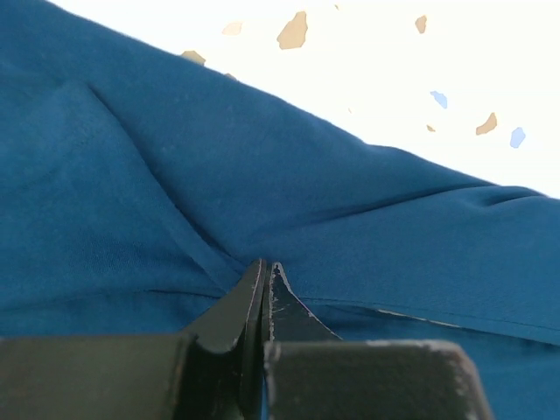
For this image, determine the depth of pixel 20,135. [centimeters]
15 centimeters.
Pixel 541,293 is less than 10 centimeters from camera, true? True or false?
False.
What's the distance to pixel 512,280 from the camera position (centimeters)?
About 19 centimeters.
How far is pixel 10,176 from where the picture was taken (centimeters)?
Approximately 15 centimeters.
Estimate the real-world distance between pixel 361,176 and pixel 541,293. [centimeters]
~12 centimeters
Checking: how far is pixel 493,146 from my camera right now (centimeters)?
20 centimeters from the camera.
